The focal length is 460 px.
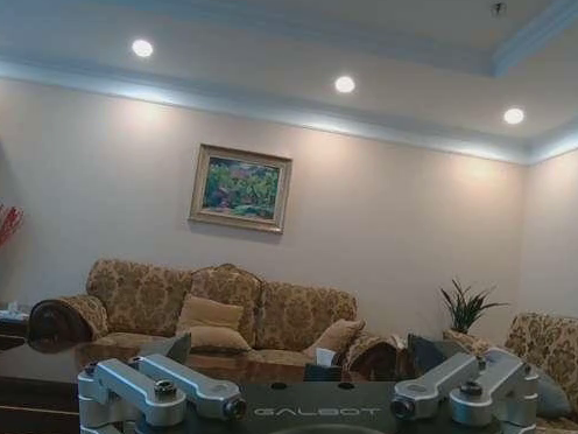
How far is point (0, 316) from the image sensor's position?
8.931 feet

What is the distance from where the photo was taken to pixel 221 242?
12.565 feet

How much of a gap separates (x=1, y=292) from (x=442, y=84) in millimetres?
3739

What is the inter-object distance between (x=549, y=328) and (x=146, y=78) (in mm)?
3487

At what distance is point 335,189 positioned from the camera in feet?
13.29

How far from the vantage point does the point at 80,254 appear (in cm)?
363.0

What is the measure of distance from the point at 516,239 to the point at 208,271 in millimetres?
2838

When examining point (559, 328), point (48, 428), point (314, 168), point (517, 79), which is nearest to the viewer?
point (48, 428)

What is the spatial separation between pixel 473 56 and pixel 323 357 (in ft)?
7.77

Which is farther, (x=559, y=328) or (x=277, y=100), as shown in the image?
(x=277, y=100)

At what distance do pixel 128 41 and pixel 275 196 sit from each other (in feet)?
5.39

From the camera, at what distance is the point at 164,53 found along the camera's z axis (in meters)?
3.53

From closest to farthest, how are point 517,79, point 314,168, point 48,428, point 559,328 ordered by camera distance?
point 48,428, point 559,328, point 517,79, point 314,168

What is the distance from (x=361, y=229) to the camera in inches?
158.91

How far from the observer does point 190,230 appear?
3.80 meters

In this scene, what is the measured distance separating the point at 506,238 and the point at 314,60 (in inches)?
95.48

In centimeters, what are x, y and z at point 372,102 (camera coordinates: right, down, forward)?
(70.5, -96.7, 394.1)

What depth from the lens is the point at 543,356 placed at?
251.2 cm

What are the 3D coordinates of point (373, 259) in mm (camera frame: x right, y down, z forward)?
(739, 377, 4015)

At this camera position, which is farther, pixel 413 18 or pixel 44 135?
pixel 44 135

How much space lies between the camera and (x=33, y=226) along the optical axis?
11.821 ft

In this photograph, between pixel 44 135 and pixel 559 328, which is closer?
pixel 559 328

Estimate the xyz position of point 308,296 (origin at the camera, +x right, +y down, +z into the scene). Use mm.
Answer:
(151, 626, 3555)
